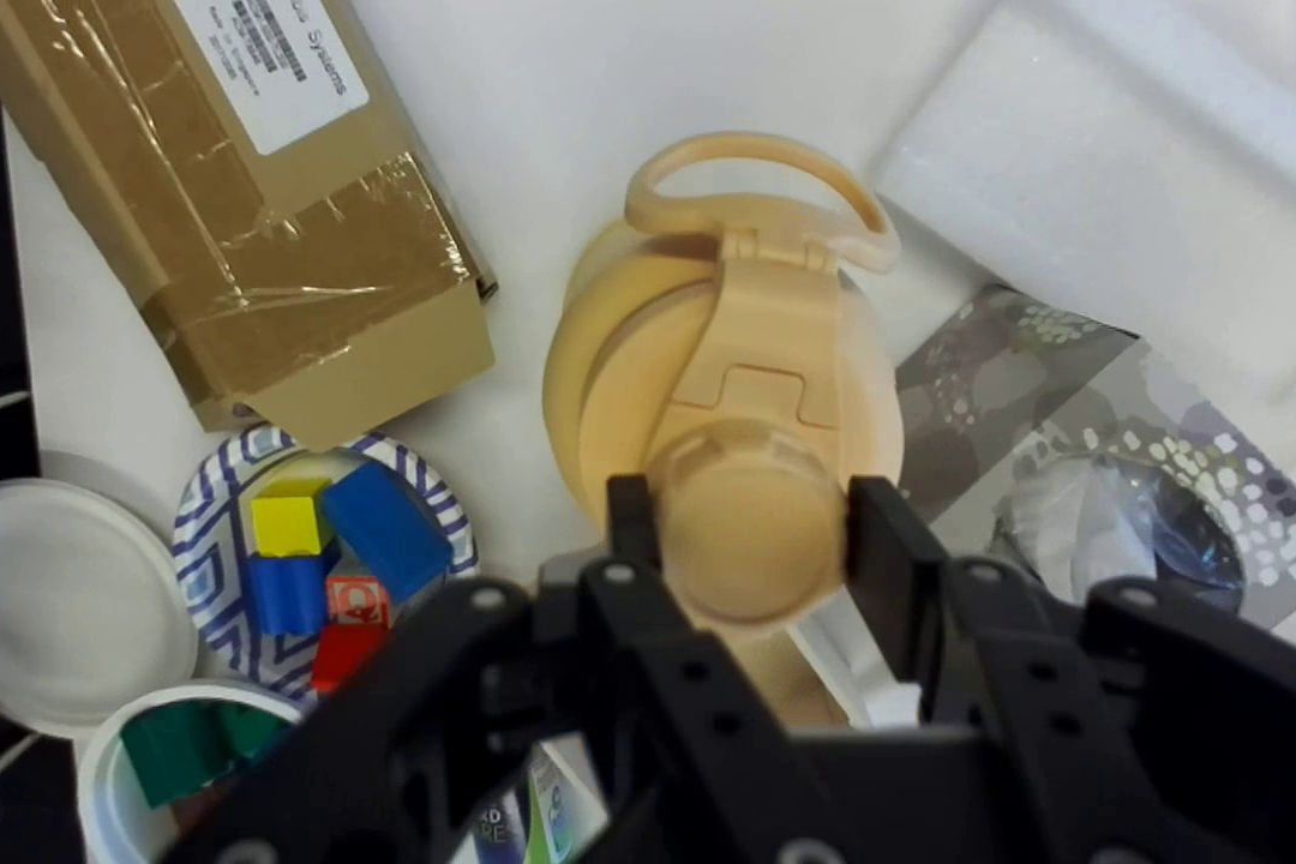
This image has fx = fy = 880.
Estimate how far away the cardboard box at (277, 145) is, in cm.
36.2
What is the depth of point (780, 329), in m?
0.182
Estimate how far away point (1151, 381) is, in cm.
26.8
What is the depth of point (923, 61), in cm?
36.4
